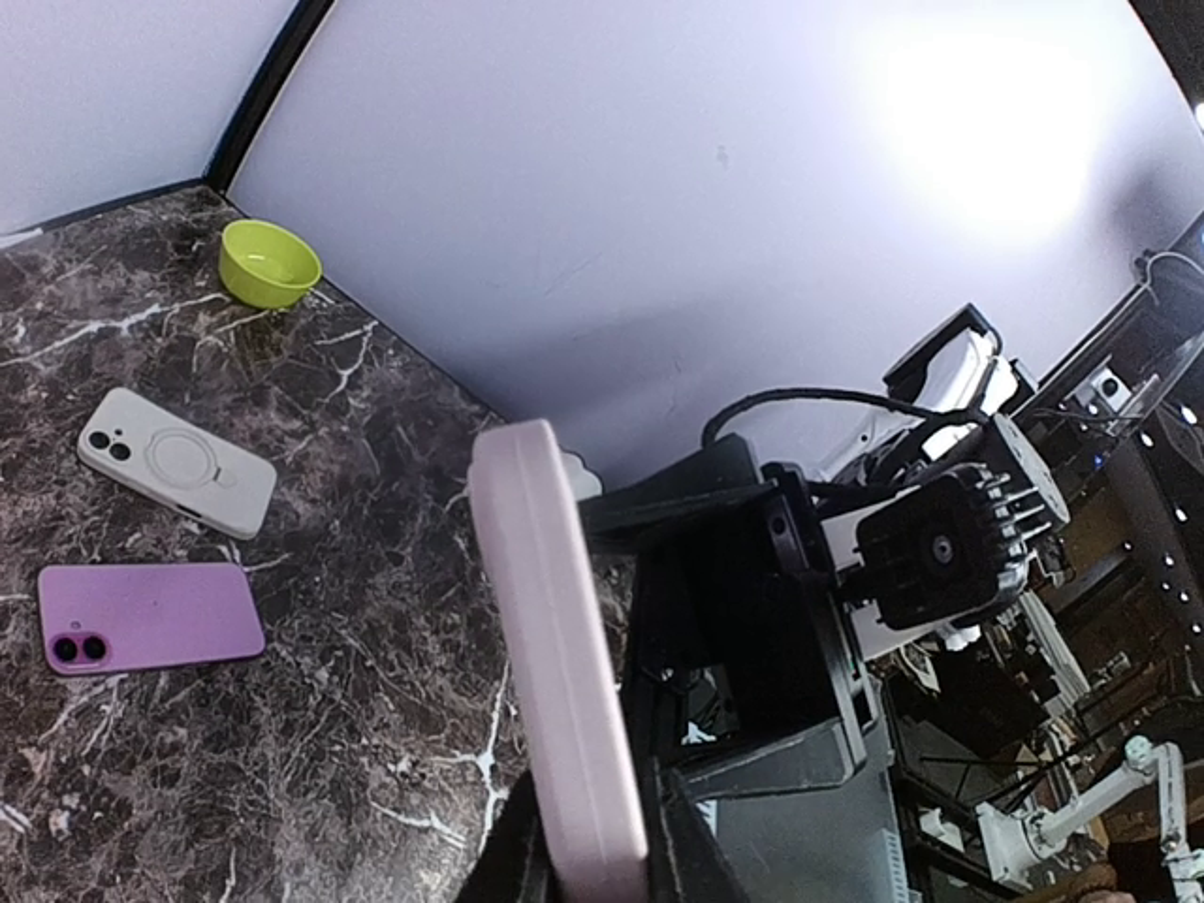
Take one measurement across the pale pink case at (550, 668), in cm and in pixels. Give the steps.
True span ≈ 1.1 cm
Edge pixels: (514, 677), (606, 656)
Span in the image = √((606 − 514)² + (677 − 656)²) = 94 px
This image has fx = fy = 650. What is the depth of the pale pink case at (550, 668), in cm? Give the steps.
Distance = focal length × true span / span in the image = 650 × 1.1 / 94 = 7.6 cm
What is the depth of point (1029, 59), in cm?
52.6
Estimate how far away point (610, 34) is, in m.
0.605
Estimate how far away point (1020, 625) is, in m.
3.518
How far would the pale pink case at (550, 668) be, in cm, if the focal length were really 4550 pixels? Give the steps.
Distance = focal length × true span / span in the image = 4550 × 1.1 / 94 = 53.2 cm
